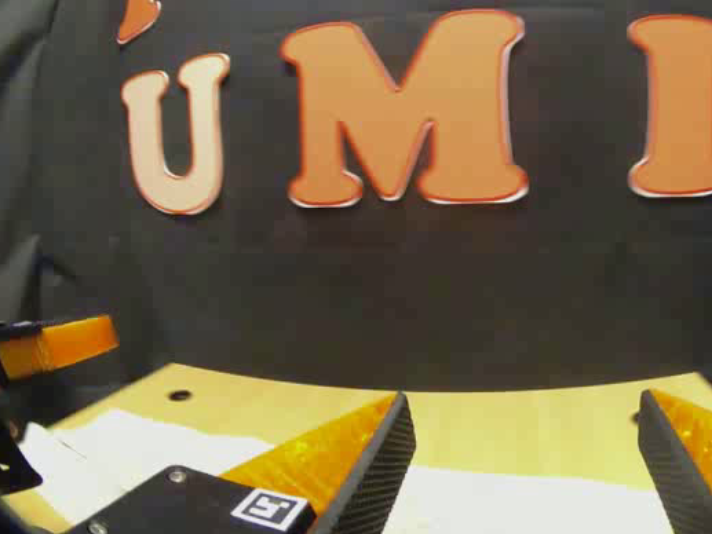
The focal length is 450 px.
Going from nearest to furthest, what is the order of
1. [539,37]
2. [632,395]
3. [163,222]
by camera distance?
1. [539,37]
2. [632,395]
3. [163,222]

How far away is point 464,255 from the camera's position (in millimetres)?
649

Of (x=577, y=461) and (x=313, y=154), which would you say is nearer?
(x=577, y=461)

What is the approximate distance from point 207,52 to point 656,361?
0.991 metres

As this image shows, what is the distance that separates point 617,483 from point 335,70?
28.25 inches

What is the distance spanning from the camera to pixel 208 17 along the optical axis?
583mm

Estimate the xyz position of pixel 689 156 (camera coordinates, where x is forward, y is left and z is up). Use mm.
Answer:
(479, -472, 177)

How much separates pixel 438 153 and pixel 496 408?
47.7 centimetres

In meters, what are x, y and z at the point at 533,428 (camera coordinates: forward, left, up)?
(0.592, -0.244, -0.288)

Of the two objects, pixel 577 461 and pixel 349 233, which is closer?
pixel 577 461

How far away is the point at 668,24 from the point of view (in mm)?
400

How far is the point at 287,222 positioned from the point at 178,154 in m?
0.242

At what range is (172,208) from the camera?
748mm

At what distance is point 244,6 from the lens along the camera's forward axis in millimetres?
564

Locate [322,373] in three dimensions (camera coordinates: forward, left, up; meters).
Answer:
(0.839, 0.075, -0.232)

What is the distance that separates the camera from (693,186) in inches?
19.60

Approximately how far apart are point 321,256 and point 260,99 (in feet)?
0.958

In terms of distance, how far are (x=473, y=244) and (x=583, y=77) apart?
32.0cm

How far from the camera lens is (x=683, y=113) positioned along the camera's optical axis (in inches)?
17.84

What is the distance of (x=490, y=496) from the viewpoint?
1.474ft

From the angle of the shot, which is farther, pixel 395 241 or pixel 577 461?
pixel 395 241

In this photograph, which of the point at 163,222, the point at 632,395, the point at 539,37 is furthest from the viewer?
the point at 163,222

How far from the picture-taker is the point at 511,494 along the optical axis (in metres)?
0.442
